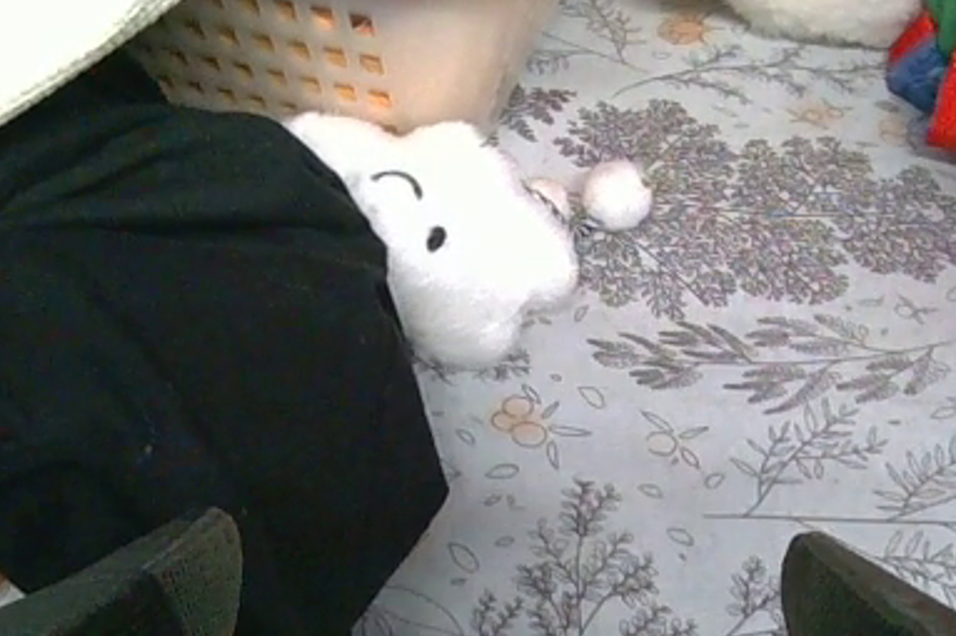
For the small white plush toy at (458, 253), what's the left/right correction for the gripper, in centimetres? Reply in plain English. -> Seen from the wrist camera, the small white plush toy at (458, 253) is offset from the fingertips by 1.6 centimeters to the left.
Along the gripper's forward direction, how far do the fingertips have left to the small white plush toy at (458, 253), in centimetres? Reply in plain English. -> The along-axis distance from the fingertips to the small white plush toy at (458, 253) works out to 10.9 centimeters.
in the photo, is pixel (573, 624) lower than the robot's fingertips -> Yes.
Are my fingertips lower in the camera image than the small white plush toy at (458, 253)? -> Yes.
